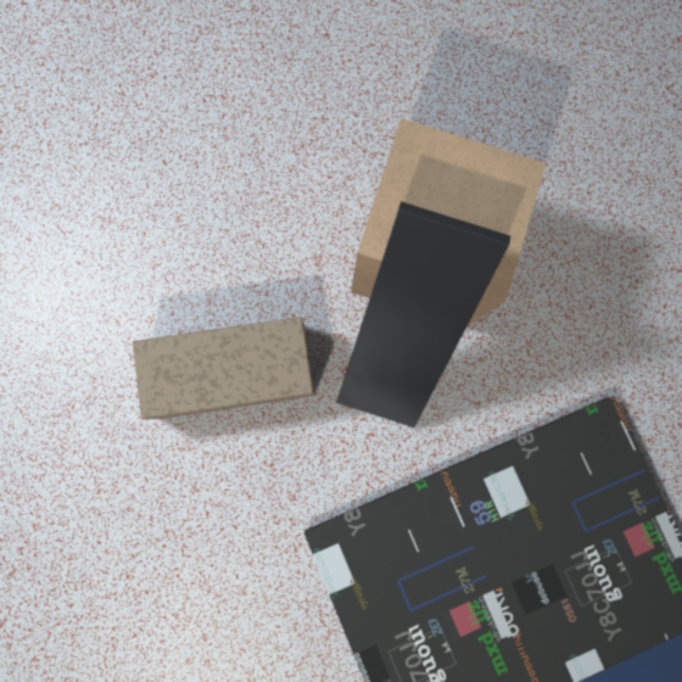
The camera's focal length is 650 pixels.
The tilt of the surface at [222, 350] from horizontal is 0°.
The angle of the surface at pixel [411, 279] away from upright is 33°.
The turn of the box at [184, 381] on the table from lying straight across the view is 9°.
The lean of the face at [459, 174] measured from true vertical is 90°.
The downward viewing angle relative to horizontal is 83°.
